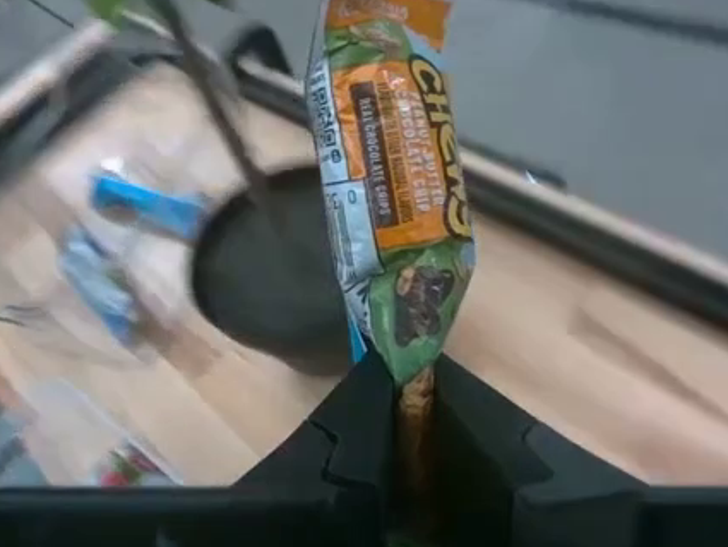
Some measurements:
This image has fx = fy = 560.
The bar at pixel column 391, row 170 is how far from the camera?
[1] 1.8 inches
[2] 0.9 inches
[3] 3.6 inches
[3] 3.6 inches
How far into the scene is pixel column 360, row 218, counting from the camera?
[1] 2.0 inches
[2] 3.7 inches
[2] 3.7 inches
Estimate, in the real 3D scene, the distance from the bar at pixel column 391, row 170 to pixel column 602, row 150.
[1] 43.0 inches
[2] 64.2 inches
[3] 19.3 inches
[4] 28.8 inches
[2] 64.2 inches
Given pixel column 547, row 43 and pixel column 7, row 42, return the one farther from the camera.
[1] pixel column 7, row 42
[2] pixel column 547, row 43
[1] pixel column 7, row 42
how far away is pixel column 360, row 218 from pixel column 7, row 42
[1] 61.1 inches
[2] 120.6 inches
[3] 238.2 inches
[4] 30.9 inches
[2] 120.6 inches
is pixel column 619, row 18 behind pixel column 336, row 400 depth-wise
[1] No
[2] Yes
[2] Yes
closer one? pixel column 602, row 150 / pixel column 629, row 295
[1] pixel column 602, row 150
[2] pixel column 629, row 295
[2] pixel column 629, row 295
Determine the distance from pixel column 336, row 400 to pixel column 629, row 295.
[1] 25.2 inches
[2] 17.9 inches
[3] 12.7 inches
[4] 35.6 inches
[3] 12.7 inches
